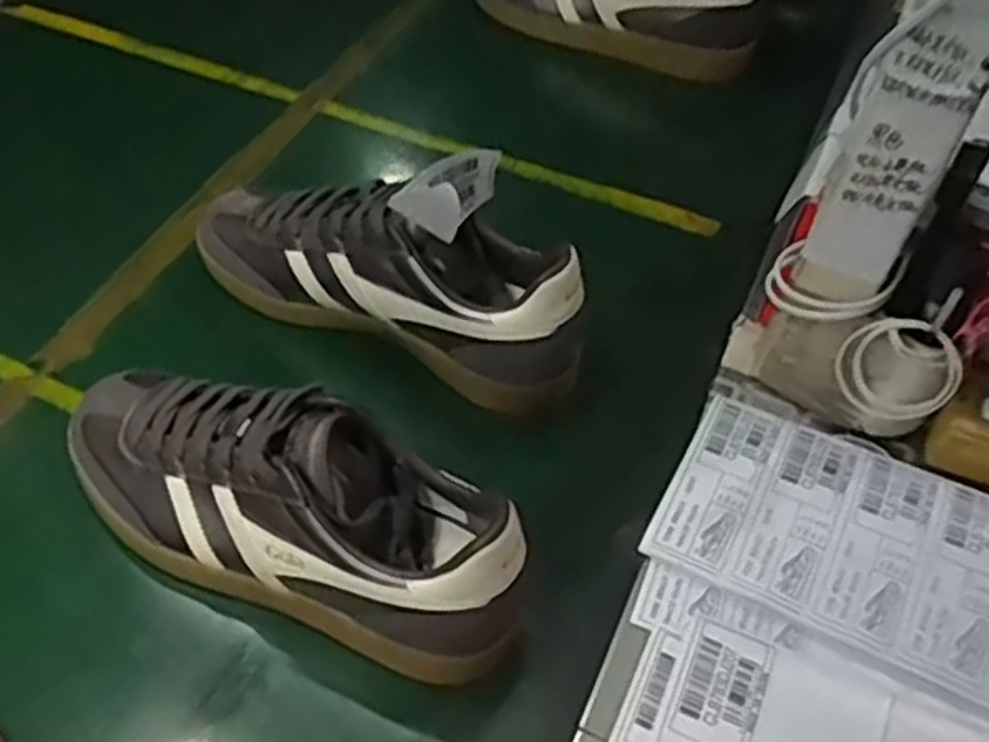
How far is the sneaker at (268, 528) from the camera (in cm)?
45.8
